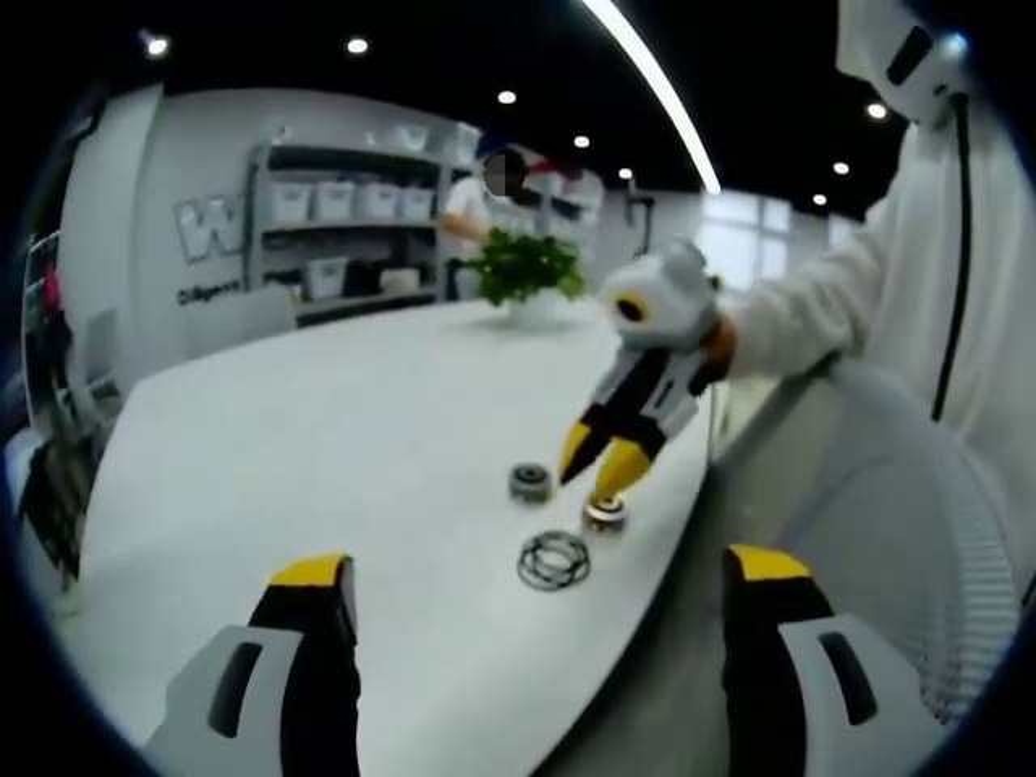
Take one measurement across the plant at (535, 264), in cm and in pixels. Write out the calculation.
Actual span ≈ 30.2 cm
Edge pixels: (473, 269), (577, 261)
Span in pixels = sqrt((577 - 473)^2 + (269 - 261)^2) = 104 px
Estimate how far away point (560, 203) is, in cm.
378.0
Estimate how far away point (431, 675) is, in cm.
15.1
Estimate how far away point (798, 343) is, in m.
0.25
